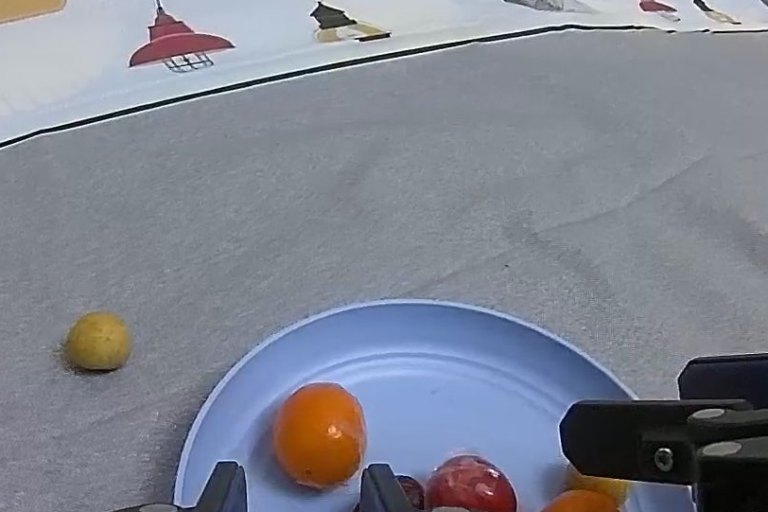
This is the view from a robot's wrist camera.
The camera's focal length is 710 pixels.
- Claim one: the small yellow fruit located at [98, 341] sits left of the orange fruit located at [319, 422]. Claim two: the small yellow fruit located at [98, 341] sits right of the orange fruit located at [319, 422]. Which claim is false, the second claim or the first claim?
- the second claim
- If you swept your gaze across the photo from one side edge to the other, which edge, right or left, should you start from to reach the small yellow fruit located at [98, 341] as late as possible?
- right
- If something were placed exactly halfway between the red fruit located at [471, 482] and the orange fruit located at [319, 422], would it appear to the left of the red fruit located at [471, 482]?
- yes
